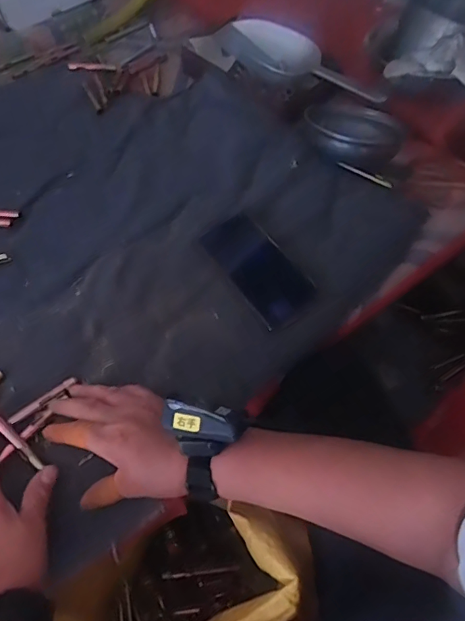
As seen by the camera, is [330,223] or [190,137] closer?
[330,223]

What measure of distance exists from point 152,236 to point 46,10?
0.577 metres

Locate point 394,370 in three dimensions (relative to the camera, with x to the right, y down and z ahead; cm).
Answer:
(35.5, 13.2, 103.3)

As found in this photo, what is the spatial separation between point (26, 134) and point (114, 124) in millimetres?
135

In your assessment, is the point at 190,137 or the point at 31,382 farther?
the point at 190,137

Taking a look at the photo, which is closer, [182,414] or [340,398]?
[182,414]

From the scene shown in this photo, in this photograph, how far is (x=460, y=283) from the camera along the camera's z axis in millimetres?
1013

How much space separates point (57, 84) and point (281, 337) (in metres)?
0.596

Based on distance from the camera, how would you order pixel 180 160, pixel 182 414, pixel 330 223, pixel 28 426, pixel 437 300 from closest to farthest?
pixel 182 414 < pixel 28 426 < pixel 330 223 < pixel 180 160 < pixel 437 300

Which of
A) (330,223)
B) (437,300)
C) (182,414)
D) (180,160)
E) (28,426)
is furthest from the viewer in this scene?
(437,300)

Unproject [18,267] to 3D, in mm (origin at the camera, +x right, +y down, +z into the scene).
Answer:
(-268, -53, 593)

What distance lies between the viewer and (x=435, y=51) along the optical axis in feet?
2.166

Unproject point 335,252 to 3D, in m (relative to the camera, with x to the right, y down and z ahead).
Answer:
(0.123, -0.069, 0.565)

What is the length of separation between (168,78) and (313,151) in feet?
1.138

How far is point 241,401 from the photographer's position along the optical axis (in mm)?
494

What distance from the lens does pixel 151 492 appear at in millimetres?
407

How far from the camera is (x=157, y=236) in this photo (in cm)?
62.0

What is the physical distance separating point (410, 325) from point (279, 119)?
561mm

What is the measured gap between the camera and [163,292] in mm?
571

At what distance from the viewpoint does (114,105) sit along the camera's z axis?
76.4 centimetres

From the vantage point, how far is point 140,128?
74.5cm

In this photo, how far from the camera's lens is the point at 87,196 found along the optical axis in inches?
26.46

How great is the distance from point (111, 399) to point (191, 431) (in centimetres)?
10.9
